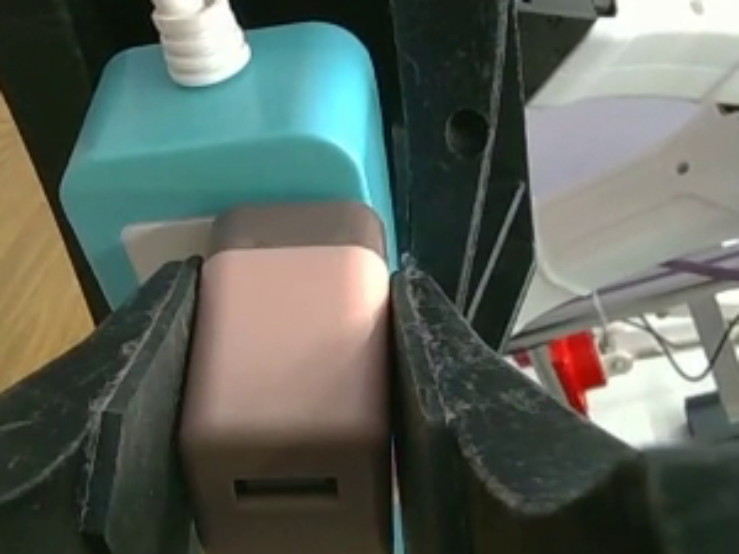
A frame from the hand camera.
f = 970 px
Q: Estimate depth: pixel column 158, row 200. Report lengths in m.
A: 0.146 meters.
Q: What is the Euclidean distance between pixel column 493, row 114 and pixel column 419, row 136 in m?
A: 0.014 meters.
Q: Between pixel column 235, row 328 and pixel column 419, row 136, which is nearer the lens?
A: Pixel column 235, row 328.
Q: Estimate the distance that separates pixel column 424, row 518 and pixel column 158, row 200. Report lengths in m.
A: 0.119 meters.
